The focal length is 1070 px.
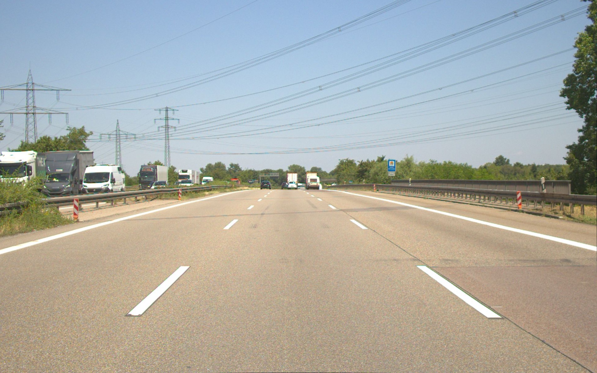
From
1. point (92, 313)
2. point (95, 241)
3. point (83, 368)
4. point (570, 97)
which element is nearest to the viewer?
point (83, 368)

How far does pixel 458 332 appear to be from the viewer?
10.4 metres

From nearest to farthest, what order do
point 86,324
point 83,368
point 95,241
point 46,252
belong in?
point 83,368 → point 86,324 → point 46,252 → point 95,241

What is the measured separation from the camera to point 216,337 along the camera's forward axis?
9.98 metres

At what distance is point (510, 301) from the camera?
12855 millimetres

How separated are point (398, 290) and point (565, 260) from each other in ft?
17.9

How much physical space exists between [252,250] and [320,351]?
38.7 ft

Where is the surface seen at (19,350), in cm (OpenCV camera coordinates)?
(-240, 144, 924)

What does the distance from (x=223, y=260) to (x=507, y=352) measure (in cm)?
1009

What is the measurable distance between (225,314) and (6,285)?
4421 mm

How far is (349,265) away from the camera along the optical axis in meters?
17.8

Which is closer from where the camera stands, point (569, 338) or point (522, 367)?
point (522, 367)

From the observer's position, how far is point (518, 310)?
12.0 meters

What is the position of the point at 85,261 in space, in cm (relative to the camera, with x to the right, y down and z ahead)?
(-367, 136, 1853)

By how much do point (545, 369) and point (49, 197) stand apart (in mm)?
25558

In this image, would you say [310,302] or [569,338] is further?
[310,302]

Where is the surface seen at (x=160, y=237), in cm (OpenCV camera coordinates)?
(-325, 130, 2540)

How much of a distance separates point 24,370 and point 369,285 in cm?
713

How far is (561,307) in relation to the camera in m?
12.2

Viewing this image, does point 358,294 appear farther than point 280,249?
No

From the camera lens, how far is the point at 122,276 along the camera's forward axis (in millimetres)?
15694

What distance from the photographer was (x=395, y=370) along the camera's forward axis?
8.34 meters

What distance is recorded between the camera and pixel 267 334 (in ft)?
33.3
